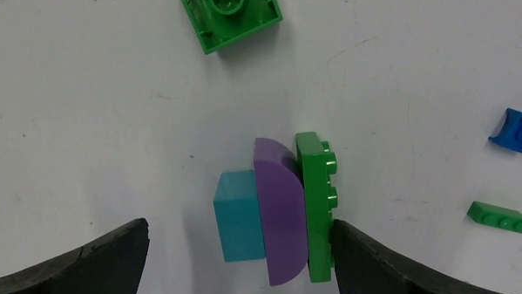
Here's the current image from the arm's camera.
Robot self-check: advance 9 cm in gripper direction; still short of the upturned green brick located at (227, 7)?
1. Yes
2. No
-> 2. No
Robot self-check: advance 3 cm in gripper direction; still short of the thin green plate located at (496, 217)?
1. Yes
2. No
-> 2. No
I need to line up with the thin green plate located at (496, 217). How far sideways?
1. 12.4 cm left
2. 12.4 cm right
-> 2. 12.4 cm right
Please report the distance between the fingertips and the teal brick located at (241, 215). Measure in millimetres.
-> 6 mm.
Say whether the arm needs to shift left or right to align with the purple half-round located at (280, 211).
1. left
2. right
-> 2. right
